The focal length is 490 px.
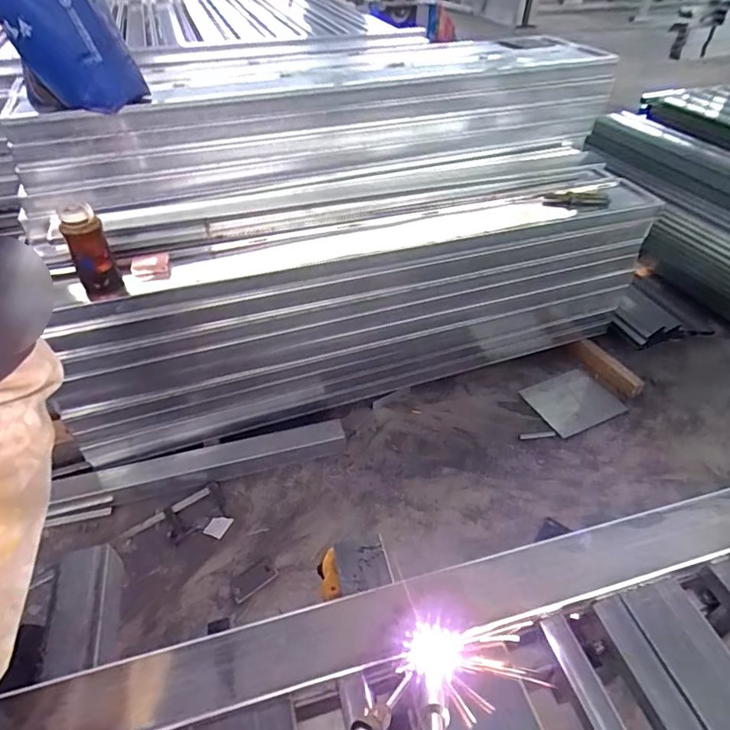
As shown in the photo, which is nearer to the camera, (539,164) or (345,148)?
(345,148)

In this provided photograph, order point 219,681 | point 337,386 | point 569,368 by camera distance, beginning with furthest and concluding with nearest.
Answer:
point 569,368 → point 337,386 → point 219,681

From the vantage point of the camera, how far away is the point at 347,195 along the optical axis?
1580mm

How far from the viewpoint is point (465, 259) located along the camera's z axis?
148.8 cm

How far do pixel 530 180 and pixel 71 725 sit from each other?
185.2cm

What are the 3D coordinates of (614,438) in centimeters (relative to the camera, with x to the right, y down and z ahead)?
(88.7, 26.2, 173.7)

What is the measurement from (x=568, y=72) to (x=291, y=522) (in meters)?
1.88

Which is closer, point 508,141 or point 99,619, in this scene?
point 99,619

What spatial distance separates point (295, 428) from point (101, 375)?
1.957 feet

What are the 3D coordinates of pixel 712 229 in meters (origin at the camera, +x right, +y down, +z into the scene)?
(1.652, -0.645, 2.323)

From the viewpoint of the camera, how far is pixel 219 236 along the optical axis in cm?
144.0

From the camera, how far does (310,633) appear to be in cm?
35.6

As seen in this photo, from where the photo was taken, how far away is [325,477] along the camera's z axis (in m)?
1.58

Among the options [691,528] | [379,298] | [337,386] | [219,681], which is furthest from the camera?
[337,386]

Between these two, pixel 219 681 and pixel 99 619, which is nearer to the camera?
pixel 219 681

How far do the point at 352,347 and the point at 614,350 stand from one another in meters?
1.19

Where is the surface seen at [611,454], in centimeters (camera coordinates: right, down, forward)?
(85.2, 31.1, 168.8)

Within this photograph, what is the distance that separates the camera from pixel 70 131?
1.37 m

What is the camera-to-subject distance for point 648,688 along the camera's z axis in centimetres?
35.5

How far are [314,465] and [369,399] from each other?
31.6 cm

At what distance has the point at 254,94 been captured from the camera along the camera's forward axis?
1.49 m

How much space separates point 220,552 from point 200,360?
549 mm

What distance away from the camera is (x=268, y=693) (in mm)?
328
